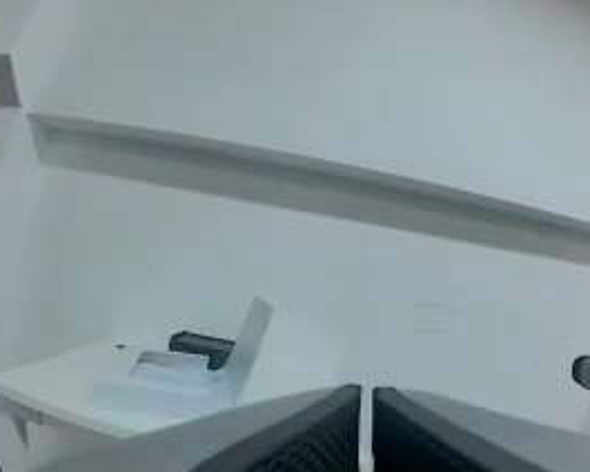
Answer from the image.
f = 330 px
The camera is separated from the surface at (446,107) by 1122 mm.
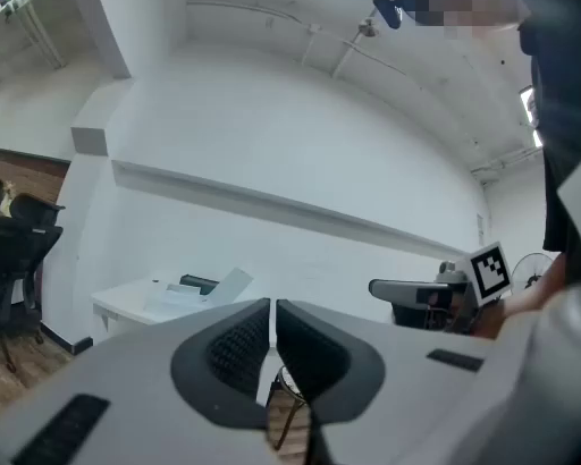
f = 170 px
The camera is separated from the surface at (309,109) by 1307 mm.
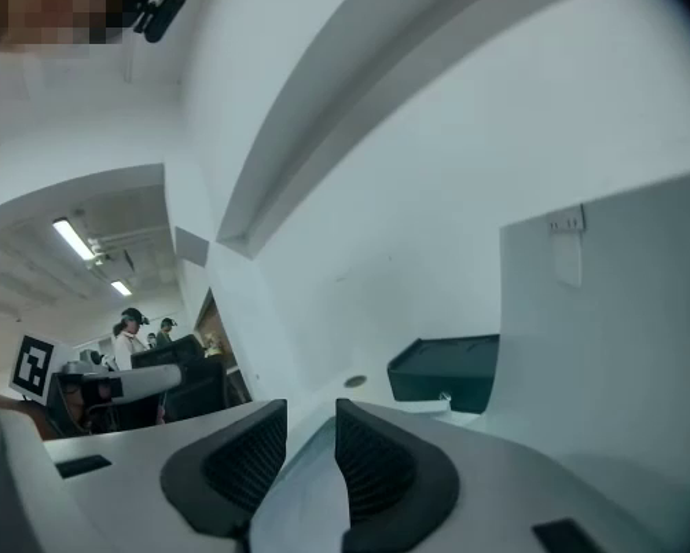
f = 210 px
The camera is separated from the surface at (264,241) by 889 mm.
